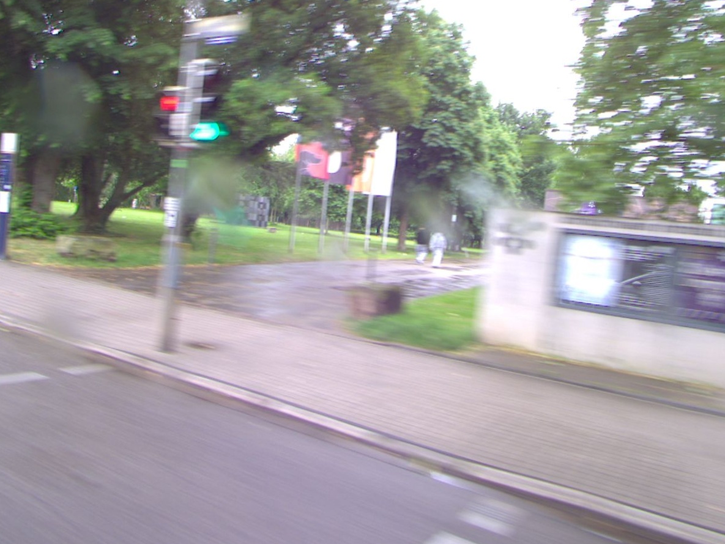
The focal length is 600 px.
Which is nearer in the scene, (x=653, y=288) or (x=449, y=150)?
(x=653, y=288)

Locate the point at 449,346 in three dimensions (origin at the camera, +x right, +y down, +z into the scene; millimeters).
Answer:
(1126, 926, 7850)

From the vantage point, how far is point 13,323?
7497 millimetres

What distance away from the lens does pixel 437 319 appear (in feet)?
34.0

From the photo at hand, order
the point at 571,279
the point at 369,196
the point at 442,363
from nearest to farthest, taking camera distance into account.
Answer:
1. the point at 442,363
2. the point at 571,279
3. the point at 369,196

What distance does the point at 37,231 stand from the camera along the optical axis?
16.0 m

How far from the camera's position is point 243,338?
7811 millimetres

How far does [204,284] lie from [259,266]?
4829 millimetres

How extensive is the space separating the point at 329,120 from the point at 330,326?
22.9ft

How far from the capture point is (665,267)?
738 cm

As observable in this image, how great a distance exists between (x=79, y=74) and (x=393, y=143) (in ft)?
63.7

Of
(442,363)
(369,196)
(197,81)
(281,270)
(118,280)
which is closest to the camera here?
(197,81)

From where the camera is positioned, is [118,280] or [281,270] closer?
[118,280]

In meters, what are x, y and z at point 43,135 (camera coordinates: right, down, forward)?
(-8.13, -3.35, 15.25)

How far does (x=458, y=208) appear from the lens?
4415 cm

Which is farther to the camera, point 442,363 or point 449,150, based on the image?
point 449,150

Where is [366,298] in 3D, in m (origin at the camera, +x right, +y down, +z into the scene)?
(0.07, 0.40, 9.47)

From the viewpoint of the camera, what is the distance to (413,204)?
37.3 m

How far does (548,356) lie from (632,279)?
1403 mm

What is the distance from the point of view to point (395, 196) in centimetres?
3700

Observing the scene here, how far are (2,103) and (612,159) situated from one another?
603 inches

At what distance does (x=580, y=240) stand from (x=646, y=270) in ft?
2.82

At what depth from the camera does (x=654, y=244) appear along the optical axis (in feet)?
24.3
